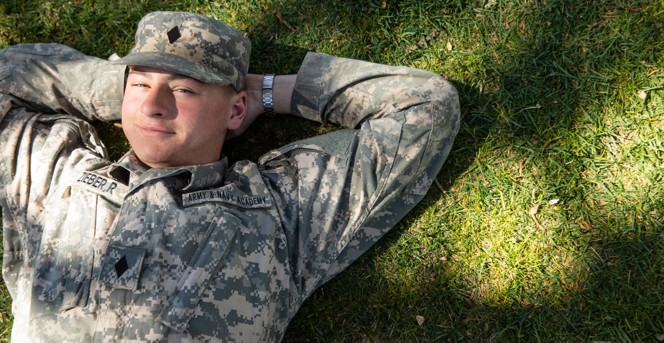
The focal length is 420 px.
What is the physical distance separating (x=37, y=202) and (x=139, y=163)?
72 cm

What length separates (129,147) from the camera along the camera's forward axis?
3.65 m

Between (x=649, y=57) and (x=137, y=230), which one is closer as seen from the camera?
(x=137, y=230)

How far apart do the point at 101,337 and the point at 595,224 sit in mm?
3359

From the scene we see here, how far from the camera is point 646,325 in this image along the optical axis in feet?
9.58

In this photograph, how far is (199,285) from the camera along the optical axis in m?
2.47

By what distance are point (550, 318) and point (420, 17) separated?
2.52 meters

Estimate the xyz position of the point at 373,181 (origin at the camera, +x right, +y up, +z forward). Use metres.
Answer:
(0.27, -0.07, 2.80)

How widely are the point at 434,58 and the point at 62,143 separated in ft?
9.49

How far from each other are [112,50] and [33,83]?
75 centimetres

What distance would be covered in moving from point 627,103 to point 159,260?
11.3 ft

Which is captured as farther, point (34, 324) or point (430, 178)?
point (430, 178)

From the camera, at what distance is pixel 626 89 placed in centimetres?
313

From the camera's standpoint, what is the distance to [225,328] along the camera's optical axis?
8.20 ft

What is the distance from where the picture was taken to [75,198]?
2672mm

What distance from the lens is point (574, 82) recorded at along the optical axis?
3.20m

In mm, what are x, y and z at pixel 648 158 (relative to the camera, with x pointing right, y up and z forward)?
(2305, 95, 3057)

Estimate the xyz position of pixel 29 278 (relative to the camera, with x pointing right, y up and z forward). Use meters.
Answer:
(-1.91, -0.67, 2.64)

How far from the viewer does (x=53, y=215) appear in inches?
105

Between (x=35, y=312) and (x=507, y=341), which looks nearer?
(x=35, y=312)

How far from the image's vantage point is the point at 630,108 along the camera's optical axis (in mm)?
3115
